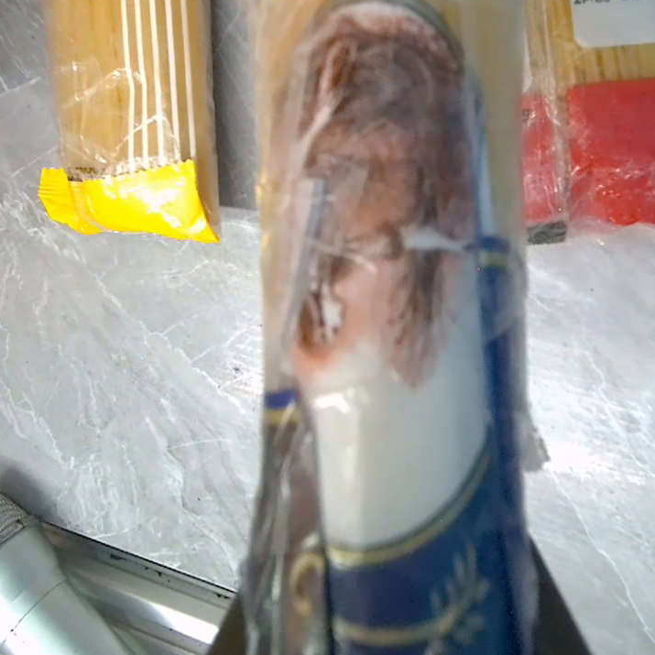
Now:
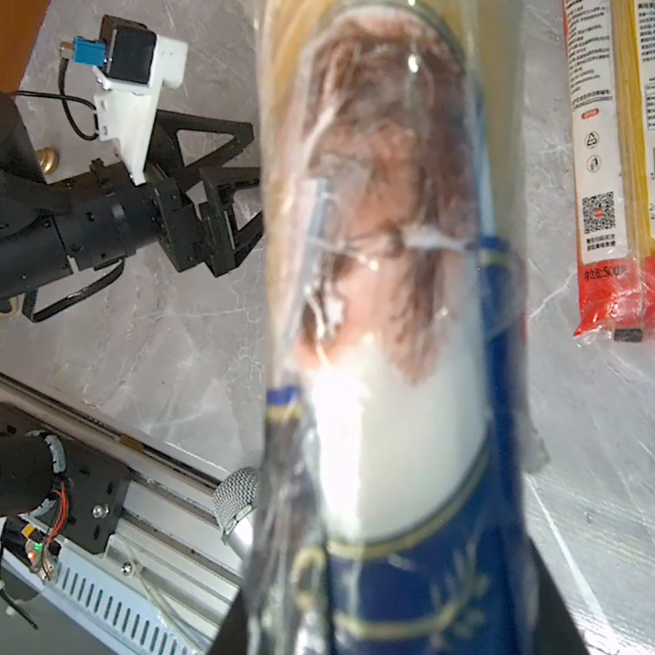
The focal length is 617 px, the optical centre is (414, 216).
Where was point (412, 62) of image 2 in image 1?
moved
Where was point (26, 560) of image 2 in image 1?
out of view
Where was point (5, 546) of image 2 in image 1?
out of view
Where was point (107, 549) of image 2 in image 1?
out of view
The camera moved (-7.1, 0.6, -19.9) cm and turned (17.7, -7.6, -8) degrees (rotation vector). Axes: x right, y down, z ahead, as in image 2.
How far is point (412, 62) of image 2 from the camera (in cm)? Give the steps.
In image 1: it moved, so can't triangulate
Estimated depth ≈ 6.3 cm
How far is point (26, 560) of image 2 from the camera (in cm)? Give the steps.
In image 1: out of view, so can't triangulate
Estimated depth ≈ 56.5 cm
